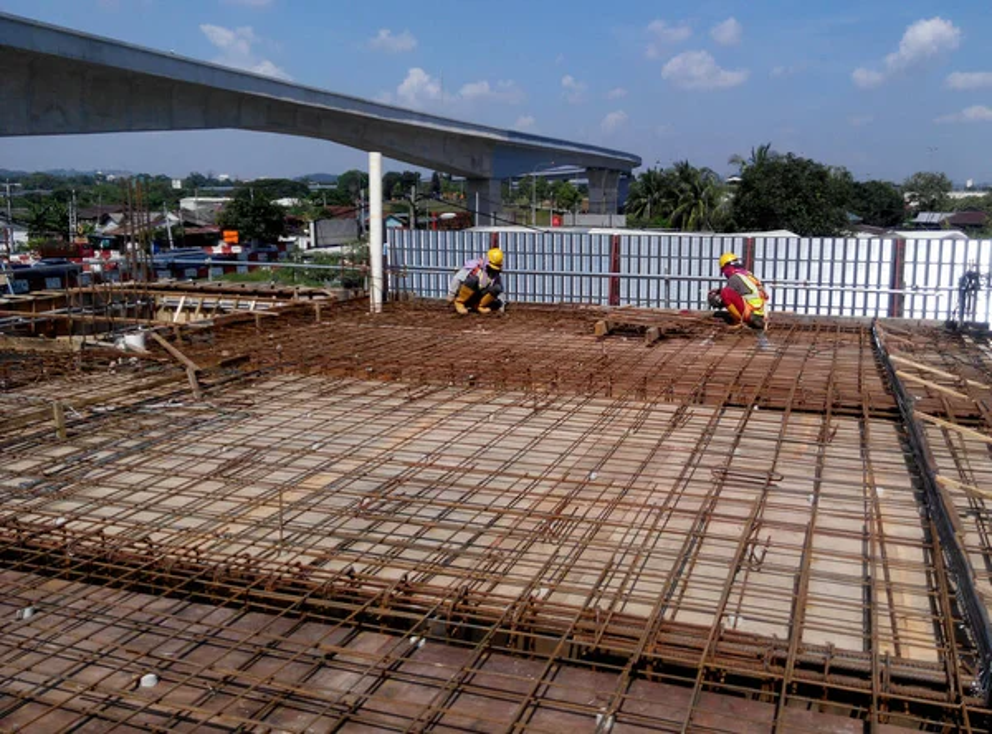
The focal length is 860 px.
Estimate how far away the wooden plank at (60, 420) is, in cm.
606.6
